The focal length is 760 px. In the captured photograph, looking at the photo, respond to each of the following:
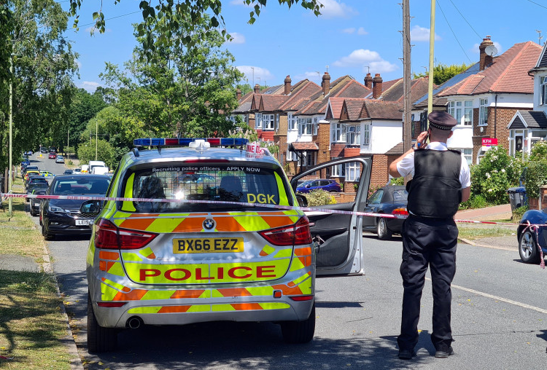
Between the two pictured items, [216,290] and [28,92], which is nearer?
[216,290]

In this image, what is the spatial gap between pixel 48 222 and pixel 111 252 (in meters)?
13.1

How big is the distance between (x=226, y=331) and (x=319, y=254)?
4.29 ft

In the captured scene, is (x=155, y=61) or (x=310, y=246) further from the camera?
(x=155, y=61)

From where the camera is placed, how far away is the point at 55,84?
44.6m

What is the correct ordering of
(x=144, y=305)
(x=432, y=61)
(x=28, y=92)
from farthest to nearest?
(x=28, y=92), (x=432, y=61), (x=144, y=305)

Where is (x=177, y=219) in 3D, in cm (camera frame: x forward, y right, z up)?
(609, -77, -28)

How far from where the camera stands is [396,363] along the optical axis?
618 cm

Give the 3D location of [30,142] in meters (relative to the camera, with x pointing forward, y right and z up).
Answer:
(43.69, -13.84, 2.44)

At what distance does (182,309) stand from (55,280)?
5.58 meters

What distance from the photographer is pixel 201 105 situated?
197ft

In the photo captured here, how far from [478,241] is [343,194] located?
44.1 feet

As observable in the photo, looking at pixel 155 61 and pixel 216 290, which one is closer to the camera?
pixel 216 290

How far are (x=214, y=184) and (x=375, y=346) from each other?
81.1 inches

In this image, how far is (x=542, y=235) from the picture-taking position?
13531 millimetres

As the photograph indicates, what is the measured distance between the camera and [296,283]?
6.29m

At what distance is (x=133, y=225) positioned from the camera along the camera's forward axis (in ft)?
19.9

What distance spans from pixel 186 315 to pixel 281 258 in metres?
0.89

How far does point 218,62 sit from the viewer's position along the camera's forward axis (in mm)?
59904

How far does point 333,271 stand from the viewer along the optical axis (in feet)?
26.7

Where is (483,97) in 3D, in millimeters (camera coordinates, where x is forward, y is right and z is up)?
(50636, 14188, 5947)

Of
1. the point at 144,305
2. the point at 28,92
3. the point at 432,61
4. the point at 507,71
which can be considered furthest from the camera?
the point at 507,71

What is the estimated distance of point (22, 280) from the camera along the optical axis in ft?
34.3
